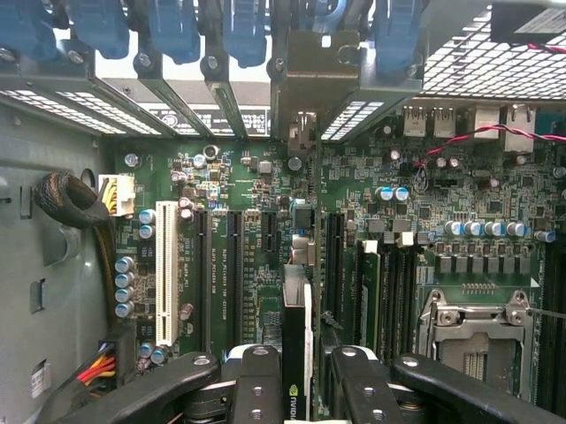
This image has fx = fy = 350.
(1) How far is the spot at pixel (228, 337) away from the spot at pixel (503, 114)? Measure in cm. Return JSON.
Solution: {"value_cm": 20.7}
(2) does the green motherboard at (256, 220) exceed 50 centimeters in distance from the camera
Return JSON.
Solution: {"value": false}
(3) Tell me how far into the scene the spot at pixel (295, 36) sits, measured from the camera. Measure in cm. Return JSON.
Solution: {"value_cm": 9.8}
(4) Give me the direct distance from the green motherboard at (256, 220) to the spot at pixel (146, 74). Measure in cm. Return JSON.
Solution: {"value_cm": 12.3}
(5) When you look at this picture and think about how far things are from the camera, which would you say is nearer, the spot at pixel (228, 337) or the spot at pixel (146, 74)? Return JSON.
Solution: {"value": "spot at pixel (146, 74)"}
